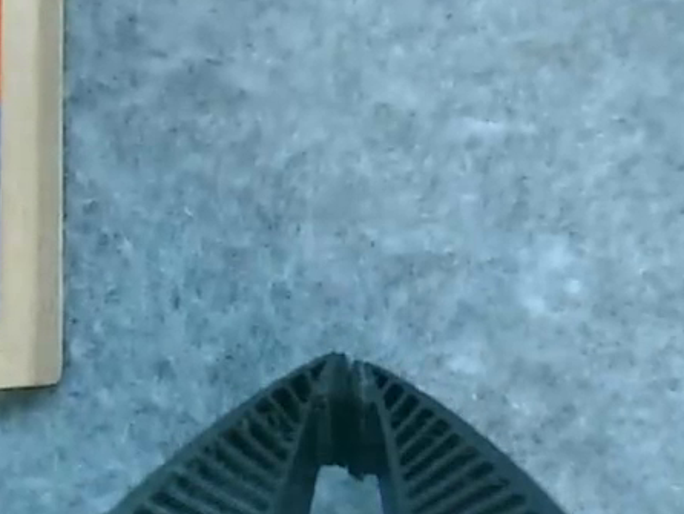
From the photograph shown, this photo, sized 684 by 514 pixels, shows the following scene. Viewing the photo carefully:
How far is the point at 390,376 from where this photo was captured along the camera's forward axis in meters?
0.118

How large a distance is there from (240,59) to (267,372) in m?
0.068

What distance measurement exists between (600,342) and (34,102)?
5.01 inches

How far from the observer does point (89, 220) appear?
156 millimetres

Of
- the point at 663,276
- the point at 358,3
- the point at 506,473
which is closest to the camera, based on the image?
the point at 506,473

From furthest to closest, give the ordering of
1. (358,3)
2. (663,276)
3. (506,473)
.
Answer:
(358,3)
(663,276)
(506,473)

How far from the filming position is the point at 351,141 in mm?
144

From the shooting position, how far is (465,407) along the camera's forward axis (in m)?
0.133

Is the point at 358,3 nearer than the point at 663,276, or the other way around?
the point at 663,276

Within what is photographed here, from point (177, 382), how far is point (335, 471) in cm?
3.8

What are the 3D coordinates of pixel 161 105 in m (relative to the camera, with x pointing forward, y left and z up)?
(0.155, 0.039, 0.033)

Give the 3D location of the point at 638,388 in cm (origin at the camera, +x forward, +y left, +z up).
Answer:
(12.7, -5.6, -2.5)

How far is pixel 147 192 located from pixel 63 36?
0.043 metres

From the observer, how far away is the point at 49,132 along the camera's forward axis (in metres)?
0.156

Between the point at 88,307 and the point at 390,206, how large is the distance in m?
0.068

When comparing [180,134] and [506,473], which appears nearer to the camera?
[506,473]

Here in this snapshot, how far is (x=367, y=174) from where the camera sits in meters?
0.143

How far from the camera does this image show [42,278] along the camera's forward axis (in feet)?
0.492

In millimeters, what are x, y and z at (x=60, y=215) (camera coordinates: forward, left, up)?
(156, 61, 9)

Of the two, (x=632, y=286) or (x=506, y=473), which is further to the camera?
(x=632, y=286)

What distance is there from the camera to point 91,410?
0.491ft

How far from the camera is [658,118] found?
13.2 cm
